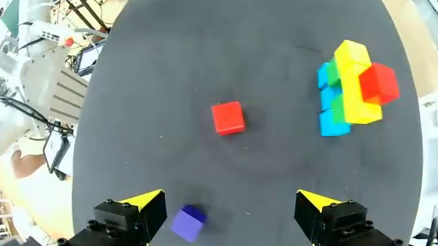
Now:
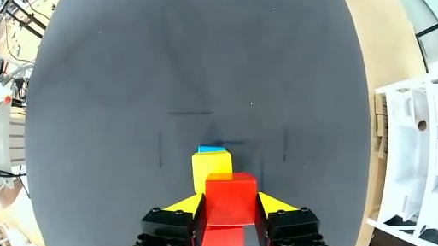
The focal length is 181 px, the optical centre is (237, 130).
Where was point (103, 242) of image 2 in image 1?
[187, 171]
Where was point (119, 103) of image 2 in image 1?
[248, 30]
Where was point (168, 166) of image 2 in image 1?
[295, 81]
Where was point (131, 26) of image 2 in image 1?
out of view
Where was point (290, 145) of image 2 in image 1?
hidden
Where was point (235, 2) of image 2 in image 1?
out of view
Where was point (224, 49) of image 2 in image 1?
[324, 17]
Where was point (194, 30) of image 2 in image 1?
[301, 1]
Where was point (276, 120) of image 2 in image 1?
hidden
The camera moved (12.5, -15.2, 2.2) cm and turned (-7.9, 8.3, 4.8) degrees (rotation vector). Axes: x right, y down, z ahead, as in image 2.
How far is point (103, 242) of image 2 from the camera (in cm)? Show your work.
Same point in image 1: (187, 171)
Lens distortion: too large to triangulate
Depth ≈ 18.6 cm
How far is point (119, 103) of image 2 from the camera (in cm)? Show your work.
Same point in image 1: (248, 30)
Lens distortion: too large to triangulate
Depth ≈ 20.3 cm
